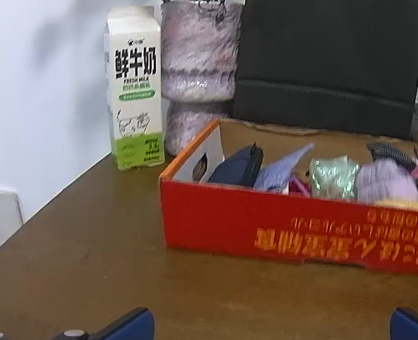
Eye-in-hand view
If I'm looking through this camera, how far away is the milk carton at [135, 87]?
Answer: 50.6 cm.
Say the depth of the desk at [75, 255].
Answer: 34.1 cm.
Camera distance of the red box at [324, 232]?
Answer: 30.3 cm.
Depth to point [218, 31], please.
Answer: 49.5 cm.
Length of the straight line joining the desk at [75, 255] and the milk carton at [135, 87]?
Answer: 25.7 cm.
